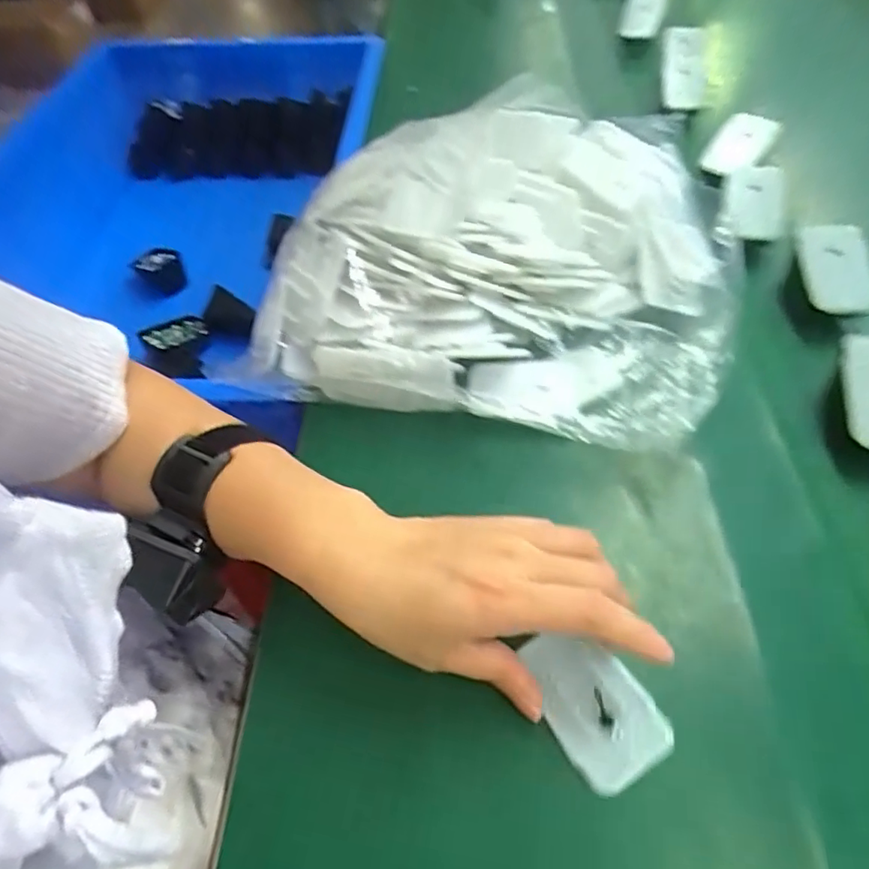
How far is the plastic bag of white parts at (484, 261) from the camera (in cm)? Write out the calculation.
Edges: (272, 265), (742, 261)
Physical span ≈ 34.7 cm
Apparent span = √((742 - 272)² + (265 - 261)²) = 470 px
Focal length ≈ 560 px
Depth = focal length · physical span / apparent span = 560 · 34.7 / 470 = 41.3 cm
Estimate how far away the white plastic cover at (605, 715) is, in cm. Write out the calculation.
Edges: (540, 634), (642, 776)
Physical span ≈ 8.1 cm
Apparent span = √((642 - 540)² + (776 - 634)²) = 175 px
Depth = focal length · physical span / apparent span = 560 · 8.1 / 175 = 25.9 cm
